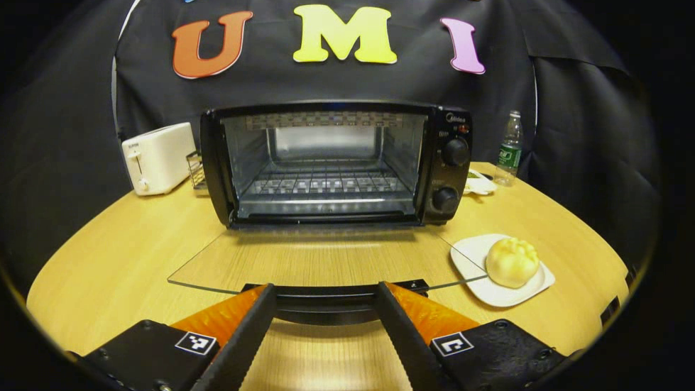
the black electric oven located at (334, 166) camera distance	43.2 centimetres
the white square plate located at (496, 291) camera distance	19.2 centimetres
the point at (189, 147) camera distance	48.7 centimetres
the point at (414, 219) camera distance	29.4 centimetres
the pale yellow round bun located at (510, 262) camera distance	18.8 centimetres
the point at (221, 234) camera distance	29.2 centimetres
